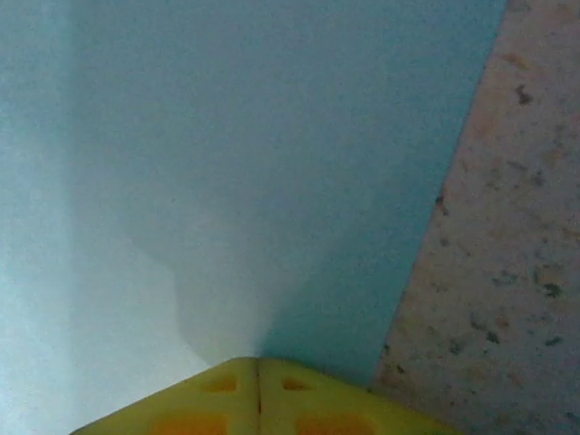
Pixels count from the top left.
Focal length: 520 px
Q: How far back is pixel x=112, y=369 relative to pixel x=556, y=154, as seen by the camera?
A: Estimated 52 millimeters.
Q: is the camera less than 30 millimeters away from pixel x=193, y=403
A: no
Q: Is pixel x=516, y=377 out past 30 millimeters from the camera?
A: yes
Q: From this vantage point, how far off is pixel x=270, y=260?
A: 85 millimeters from the camera.
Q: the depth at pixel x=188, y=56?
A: Maybe 79 millimeters.
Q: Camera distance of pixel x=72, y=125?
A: About 95 millimeters.
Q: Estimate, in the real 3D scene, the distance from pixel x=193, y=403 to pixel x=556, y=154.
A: They're about 57 millimeters apart.
